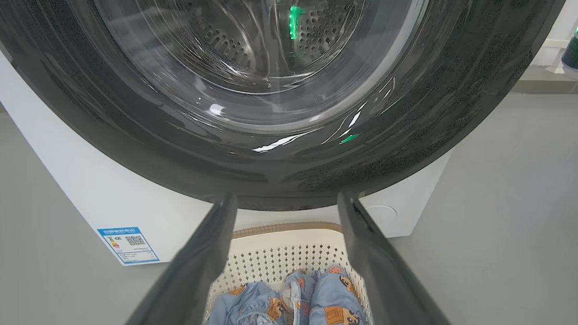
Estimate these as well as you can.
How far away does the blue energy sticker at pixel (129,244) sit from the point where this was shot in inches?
17.5 inches
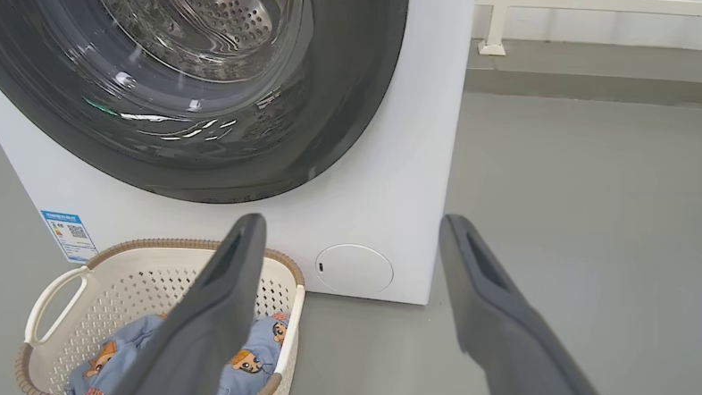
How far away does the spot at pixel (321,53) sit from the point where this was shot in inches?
15.1 inches
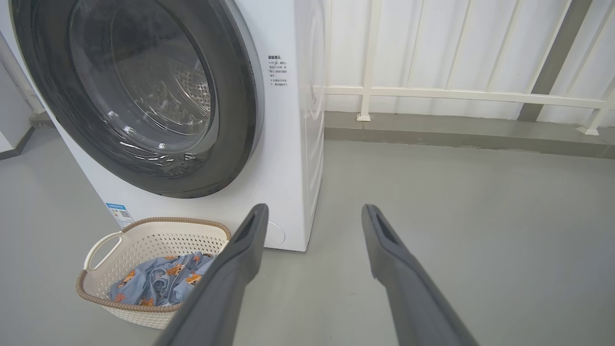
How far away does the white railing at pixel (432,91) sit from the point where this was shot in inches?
43.1 inches
